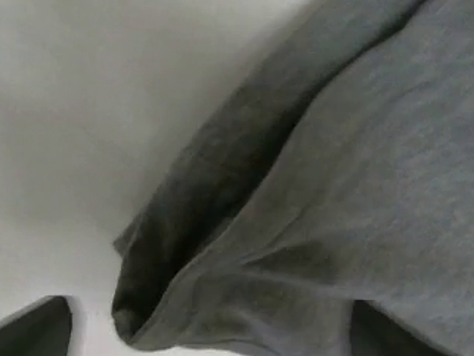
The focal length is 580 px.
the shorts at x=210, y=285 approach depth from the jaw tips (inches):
0.7
